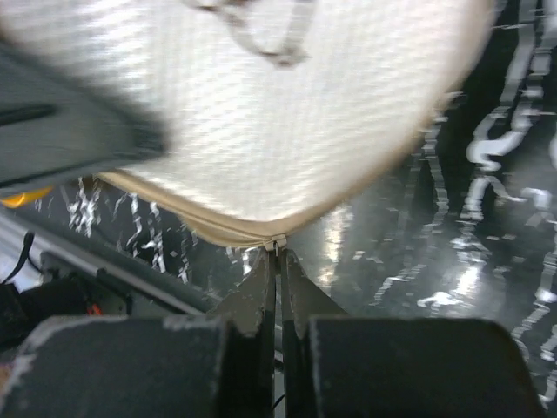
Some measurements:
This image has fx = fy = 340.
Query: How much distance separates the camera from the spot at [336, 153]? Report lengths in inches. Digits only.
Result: 5.0
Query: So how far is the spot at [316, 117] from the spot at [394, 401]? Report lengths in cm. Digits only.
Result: 10.5
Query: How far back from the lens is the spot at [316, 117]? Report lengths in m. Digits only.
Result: 0.121
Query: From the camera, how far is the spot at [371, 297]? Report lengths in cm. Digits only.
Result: 25.5
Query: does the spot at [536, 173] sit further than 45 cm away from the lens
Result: nope
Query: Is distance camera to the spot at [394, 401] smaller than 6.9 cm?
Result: yep
